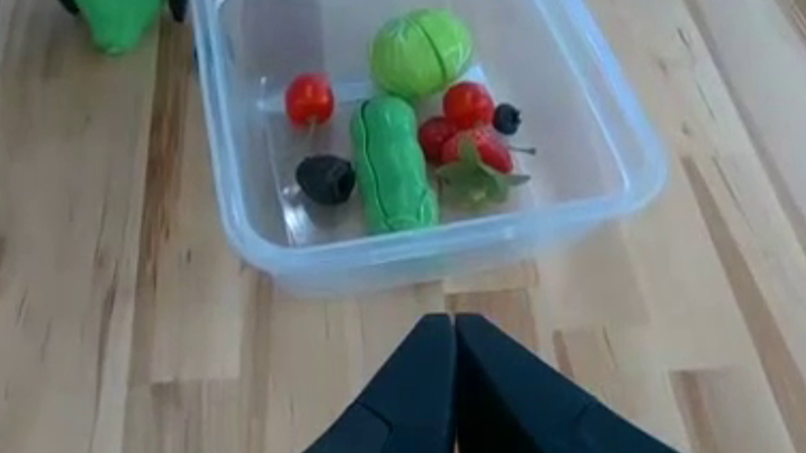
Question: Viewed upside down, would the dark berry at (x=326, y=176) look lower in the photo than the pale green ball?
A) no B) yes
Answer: A) no

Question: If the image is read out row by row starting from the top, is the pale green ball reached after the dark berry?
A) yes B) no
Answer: B) no

